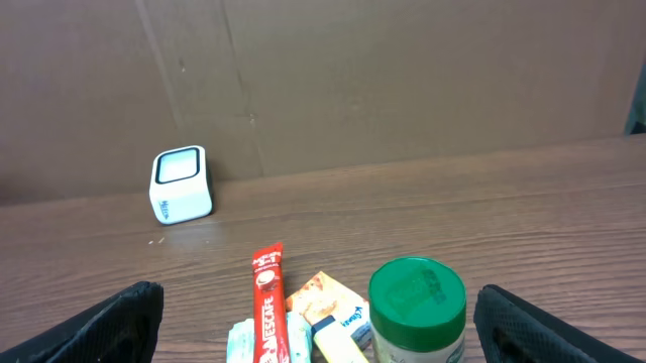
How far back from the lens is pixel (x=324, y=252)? 404 mm or so.
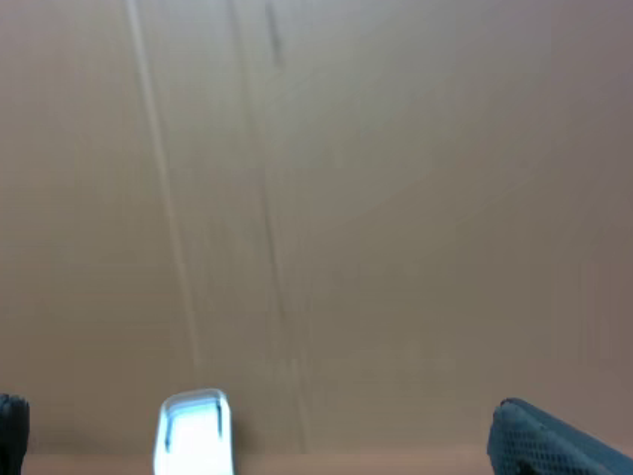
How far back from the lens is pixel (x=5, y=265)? 725 mm or so.
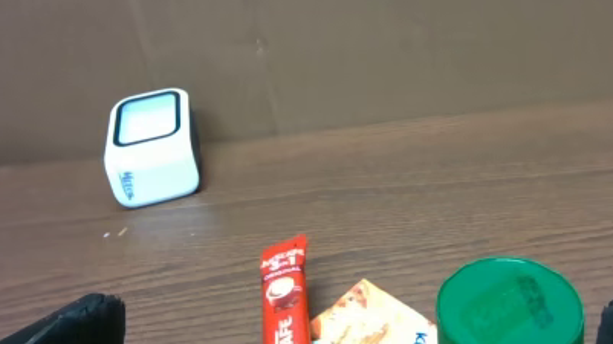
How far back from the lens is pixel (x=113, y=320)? 99 mm or so.
